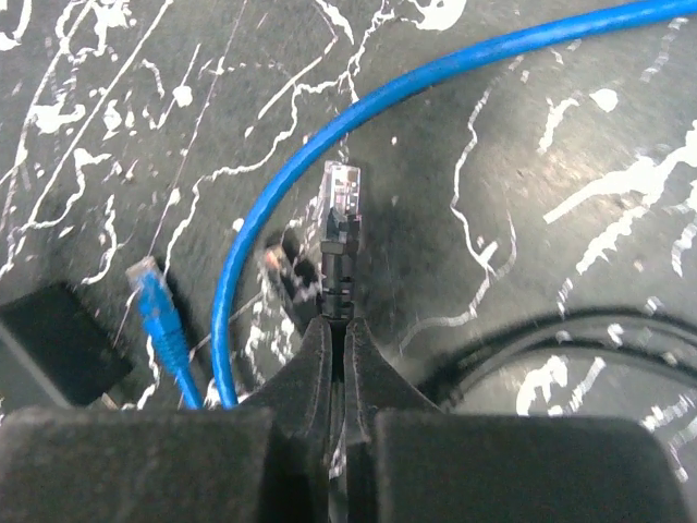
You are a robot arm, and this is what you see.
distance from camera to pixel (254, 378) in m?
0.191
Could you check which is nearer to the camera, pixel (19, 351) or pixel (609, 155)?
pixel (609, 155)
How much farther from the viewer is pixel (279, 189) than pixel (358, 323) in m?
0.025
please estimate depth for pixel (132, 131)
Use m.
0.171
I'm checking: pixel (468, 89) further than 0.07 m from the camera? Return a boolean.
true
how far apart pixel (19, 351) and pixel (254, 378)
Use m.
0.085
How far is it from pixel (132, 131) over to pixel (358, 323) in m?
0.110
